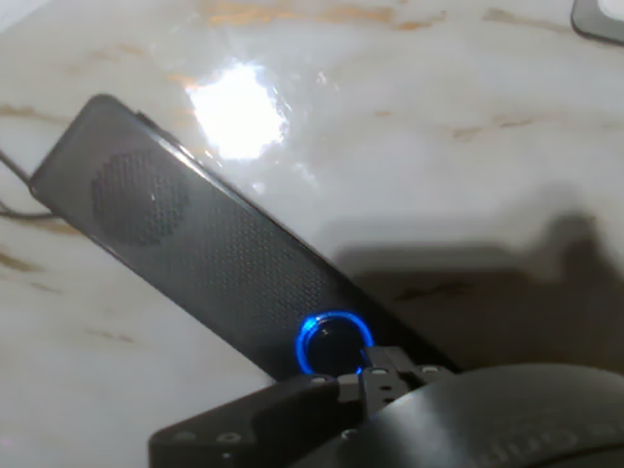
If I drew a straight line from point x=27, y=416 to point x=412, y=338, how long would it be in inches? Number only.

8.8

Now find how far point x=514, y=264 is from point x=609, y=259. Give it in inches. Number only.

2.0

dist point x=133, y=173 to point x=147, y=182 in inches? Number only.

0.3

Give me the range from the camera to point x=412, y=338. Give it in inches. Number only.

11.3

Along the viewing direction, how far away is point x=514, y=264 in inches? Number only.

13.1

